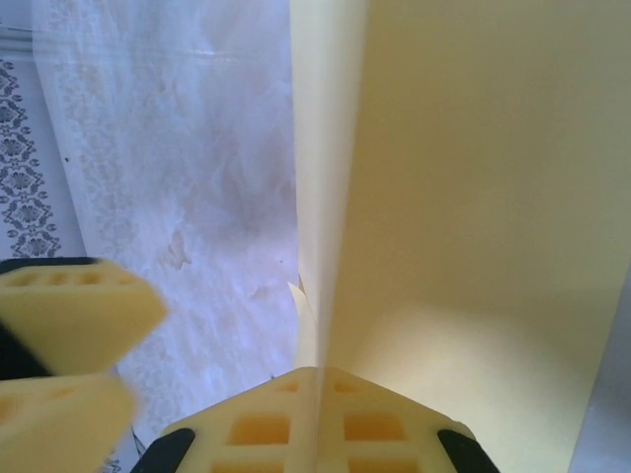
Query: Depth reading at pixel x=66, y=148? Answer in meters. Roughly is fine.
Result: 0.60 m
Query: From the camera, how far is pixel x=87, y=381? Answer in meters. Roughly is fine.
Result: 0.10 m
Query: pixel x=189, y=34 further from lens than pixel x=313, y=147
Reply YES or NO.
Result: YES
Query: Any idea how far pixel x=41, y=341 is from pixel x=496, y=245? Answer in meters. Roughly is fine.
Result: 0.15 m
